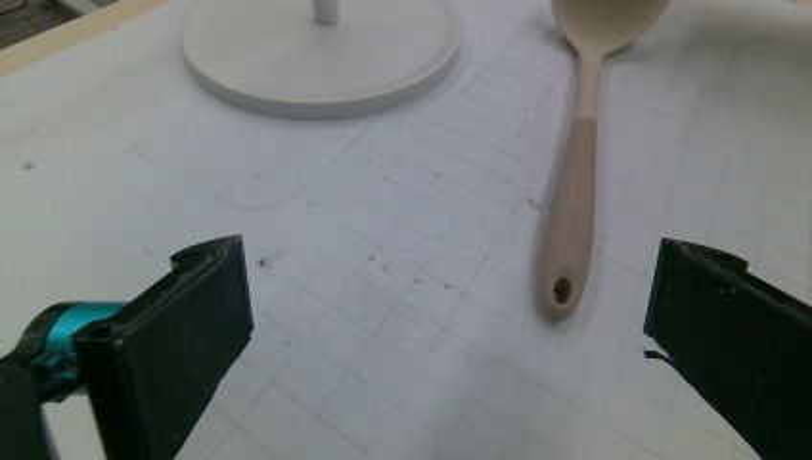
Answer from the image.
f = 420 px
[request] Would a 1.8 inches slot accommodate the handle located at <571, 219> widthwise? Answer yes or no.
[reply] yes
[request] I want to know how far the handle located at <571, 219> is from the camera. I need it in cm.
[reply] 20.5 centimeters
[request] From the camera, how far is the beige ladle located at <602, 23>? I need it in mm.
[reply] 320 millimeters
